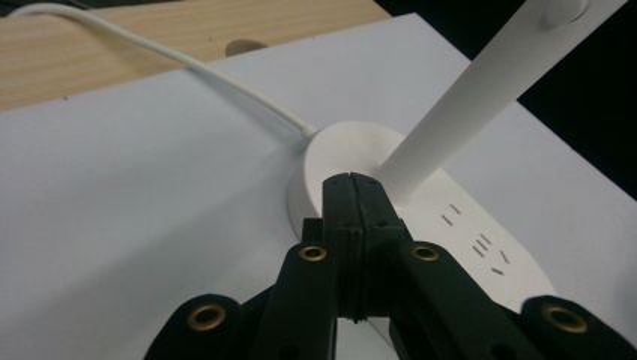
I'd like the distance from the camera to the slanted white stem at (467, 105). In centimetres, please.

Approximately 12.7 centimetres.

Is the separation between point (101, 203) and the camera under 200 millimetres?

yes

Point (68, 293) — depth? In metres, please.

The depth is 0.129 metres.

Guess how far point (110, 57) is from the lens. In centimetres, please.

22.8 centimetres or so.

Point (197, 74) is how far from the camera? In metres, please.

About 0.220 metres.

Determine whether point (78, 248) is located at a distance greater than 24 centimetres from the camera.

no

